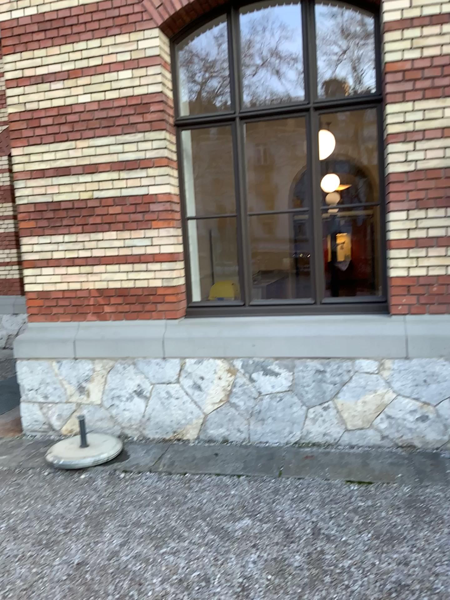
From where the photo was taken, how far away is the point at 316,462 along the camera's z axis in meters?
3.62

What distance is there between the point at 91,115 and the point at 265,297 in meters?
2.13

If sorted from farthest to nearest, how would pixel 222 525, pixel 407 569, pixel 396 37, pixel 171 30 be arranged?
pixel 171 30, pixel 396 37, pixel 222 525, pixel 407 569

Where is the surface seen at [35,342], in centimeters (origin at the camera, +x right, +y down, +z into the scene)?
(-168, 43, 440)

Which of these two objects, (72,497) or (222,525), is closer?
(222,525)

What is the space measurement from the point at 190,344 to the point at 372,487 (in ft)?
5.67

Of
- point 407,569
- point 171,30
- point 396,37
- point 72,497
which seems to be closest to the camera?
point 407,569

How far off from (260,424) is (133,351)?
121 centimetres

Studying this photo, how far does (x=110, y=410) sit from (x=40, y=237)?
1650 millimetres

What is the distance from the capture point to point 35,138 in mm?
4309

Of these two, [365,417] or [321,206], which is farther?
[321,206]

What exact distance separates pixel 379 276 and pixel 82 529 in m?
2.74

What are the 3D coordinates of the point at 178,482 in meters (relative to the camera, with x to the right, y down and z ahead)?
(-0.32, 1.32, 3.45)

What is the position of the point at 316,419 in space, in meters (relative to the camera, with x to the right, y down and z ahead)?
(0.72, 0.99, 3.89)

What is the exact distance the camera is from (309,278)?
4.17 metres

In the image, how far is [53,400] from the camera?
4414 millimetres

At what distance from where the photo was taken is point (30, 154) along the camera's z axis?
4328 mm

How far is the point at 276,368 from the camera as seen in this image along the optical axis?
12.8ft

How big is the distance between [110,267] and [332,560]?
9.28ft

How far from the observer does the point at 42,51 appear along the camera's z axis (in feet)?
13.9

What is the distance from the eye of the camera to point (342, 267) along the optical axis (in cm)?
409

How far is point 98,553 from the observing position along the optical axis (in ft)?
8.87

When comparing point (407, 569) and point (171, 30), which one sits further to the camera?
point (171, 30)
